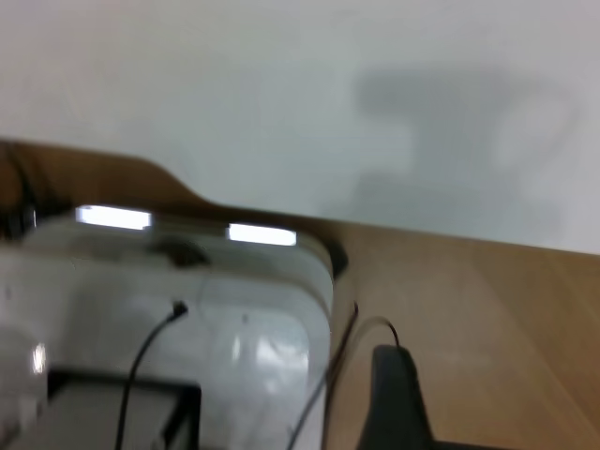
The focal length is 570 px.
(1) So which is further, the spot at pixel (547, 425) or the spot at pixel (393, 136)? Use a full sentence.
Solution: Seen from the camera, of the spot at pixel (547, 425) and the spot at pixel (393, 136) the further one is the spot at pixel (547, 425).
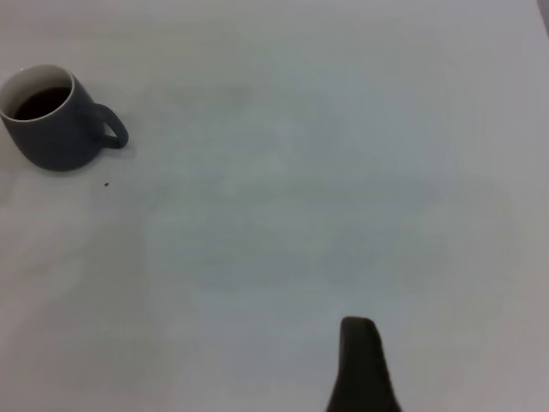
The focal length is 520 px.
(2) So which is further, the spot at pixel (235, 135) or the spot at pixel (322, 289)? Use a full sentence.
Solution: Seen from the camera, of the spot at pixel (235, 135) and the spot at pixel (322, 289) the further one is the spot at pixel (235, 135).
